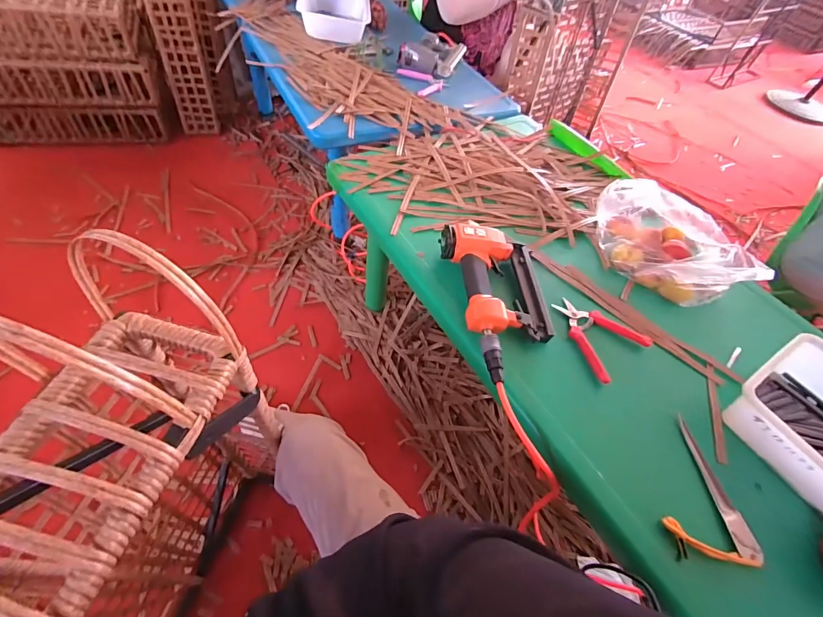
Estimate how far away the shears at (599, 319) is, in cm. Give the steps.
Edges: (551, 304), (653, 343)
Physical size across the view ≈ 17.6 cm
Size in the image = sqrt((653 - 551)^2 + (343 - 304)^2) = 109 px
Focal length ≈ 380 px
Distance = focal length * physical size / size in the image = 380 * 17.6 / 109 = 61.4 cm
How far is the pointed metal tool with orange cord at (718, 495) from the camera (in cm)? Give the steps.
Edges: (676, 423), (763, 565)
Physical size across the view ≈ 21.2 cm
Size in the image = sqrt((763 - 676)^2 + (565 - 423)^2) = 167 px
Distance = focal length * physical size / size in the image = 380 * 21.2 / 167 = 48.2 cm
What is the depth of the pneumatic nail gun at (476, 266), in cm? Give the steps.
Edges: (440, 249), (550, 317)
Physical size across the view ≈ 21.3 cm
Size in the image = sqrt((550 - 440)^2 + (317 - 249)^2) = 129 px
Distance = focal length * physical size / size in the image = 380 * 21.3 / 129 = 62.7 cm
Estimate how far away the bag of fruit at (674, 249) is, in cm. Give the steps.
Edges: (607, 185), (767, 281)
Physical size across the view ≈ 33.8 cm
Size in the image = sqrt((767 - 607)^2 + (281 - 185)^2) = 187 px
Distance = focal length * physical size / size in the image = 380 * 33.8 / 187 = 68.7 cm
